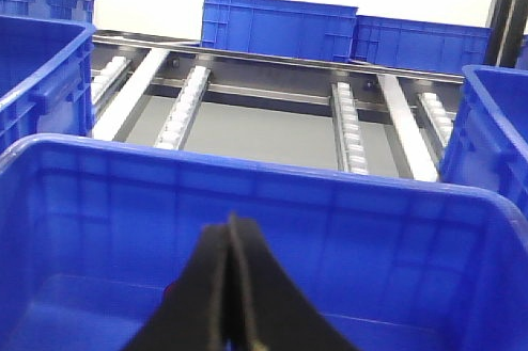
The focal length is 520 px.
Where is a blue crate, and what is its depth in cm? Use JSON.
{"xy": [242, 24], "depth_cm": 149.3}
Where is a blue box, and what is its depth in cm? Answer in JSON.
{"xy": [10, 76], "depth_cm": 82.4}
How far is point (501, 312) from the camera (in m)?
0.412
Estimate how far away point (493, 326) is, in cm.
42.2
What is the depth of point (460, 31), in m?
1.764
